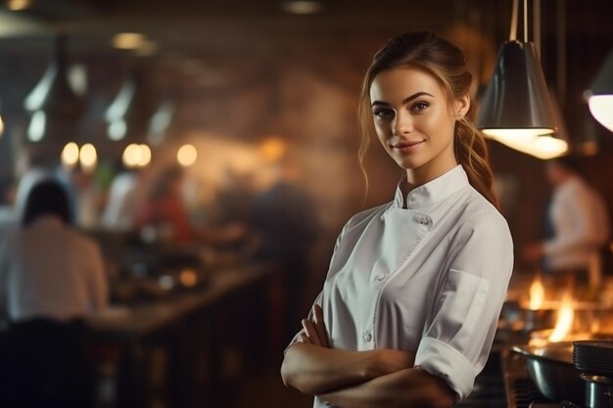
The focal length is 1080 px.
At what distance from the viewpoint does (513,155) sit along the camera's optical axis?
38.8ft

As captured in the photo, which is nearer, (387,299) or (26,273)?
(387,299)

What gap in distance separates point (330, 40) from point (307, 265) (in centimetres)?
265

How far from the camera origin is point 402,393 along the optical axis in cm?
193

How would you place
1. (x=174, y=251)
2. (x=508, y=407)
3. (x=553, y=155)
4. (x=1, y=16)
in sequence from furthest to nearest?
(x=1, y=16) > (x=174, y=251) > (x=553, y=155) > (x=508, y=407)

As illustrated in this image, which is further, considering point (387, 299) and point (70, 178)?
point (70, 178)

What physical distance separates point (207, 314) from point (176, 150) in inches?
219

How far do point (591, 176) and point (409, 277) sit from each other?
9.69 m

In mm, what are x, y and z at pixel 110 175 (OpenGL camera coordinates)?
(-2540, 367, -14016)

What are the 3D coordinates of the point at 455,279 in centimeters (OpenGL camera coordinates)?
(26, -13, -191)

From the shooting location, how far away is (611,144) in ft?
36.6

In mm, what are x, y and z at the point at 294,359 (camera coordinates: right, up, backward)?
(-24, -311, -2164)

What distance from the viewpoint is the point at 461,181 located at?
2.10 meters

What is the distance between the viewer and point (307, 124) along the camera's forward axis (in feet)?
41.8

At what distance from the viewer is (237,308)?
977 cm

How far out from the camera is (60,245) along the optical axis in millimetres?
5875

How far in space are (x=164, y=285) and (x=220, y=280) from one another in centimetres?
179

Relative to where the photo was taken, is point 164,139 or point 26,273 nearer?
point 26,273

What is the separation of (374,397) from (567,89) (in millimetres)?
9735

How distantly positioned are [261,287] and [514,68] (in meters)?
8.47

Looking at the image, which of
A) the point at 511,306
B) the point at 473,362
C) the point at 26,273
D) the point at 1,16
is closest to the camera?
the point at 473,362

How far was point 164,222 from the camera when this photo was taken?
37.5ft

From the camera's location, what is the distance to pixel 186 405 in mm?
7391
